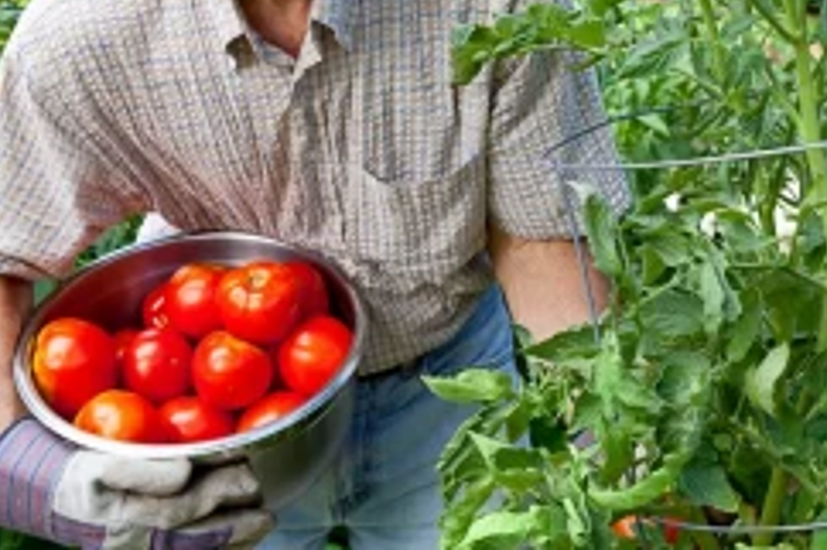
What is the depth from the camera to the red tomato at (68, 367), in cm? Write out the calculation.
Edges: (71, 316), (71, 418)
Physical size across the view ≈ 8.2 cm
Apparent size = 418 - 316 = 102 px
Focal length ≈ 1950 px
Distance = focal length * physical size / apparent size = 1950 * 8.2 / 102 = 156.8 cm
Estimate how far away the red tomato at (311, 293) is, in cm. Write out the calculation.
Edges: (298, 259), (313, 316)
Physical size across the view ≈ 5.0 cm
Apparent size = sqrt((313 - 298)^2 + (316 - 259)^2) = 59 px
Distance = focal length * physical size / apparent size = 1950 * 5.0 / 59 = 165.3 cm
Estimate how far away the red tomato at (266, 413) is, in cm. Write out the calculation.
Edges: (235, 428), (303, 395)
Physical size across the view ≈ 6.0 cm
Apparent size = sqrt((303 - 235)^2 + (428 - 395)^2) = 76 px
Distance = focal length * physical size / apparent size = 1950 * 6.0 / 76 = 153.9 cm
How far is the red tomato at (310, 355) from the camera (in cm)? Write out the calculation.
Edges: (344, 323), (285, 388)
Physical size across the view ≈ 7.0 cm
Apparent size = sqrt((344 - 285)^2 + (388 - 323)^2) = 88 px
Distance = focal length * physical size / apparent size = 1950 * 7.0 / 88 = 155.1 cm
